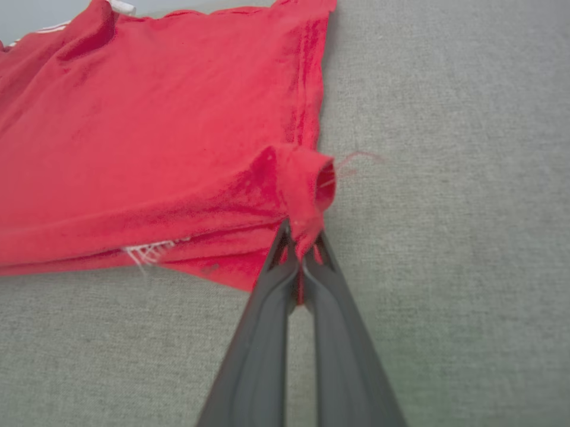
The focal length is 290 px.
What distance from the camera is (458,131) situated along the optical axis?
0.545 feet

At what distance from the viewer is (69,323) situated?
0.506 ft

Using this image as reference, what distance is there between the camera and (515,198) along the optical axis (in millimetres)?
142

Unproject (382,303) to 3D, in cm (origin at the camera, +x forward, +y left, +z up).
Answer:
(13.1, -4.5, -4.1)

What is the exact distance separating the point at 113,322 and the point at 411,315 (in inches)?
5.70

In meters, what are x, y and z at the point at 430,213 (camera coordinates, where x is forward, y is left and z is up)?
(0.146, -0.075, 0.000)

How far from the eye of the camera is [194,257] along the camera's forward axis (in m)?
0.15

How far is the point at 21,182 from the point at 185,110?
0.12 metres

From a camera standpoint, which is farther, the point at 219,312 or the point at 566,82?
the point at 566,82

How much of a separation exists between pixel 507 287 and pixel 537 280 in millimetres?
15

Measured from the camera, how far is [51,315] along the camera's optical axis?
0.518 feet

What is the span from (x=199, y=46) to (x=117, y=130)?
9.9 centimetres

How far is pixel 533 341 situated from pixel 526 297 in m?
0.02

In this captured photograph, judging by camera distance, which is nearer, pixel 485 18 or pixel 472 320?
pixel 472 320

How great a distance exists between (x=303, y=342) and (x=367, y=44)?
21.8 centimetres

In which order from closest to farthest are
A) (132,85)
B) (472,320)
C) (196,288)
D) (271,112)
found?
(472,320)
(196,288)
(271,112)
(132,85)

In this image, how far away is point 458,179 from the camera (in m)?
0.15

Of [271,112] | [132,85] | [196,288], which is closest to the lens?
[196,288]

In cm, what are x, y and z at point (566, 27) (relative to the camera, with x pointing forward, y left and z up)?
(19.6, -21.0, 13.9)

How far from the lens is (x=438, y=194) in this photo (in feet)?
0.49

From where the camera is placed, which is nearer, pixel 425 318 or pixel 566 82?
pixel 425 318

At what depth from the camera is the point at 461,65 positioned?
0.630ft

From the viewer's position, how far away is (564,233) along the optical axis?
0.13 m
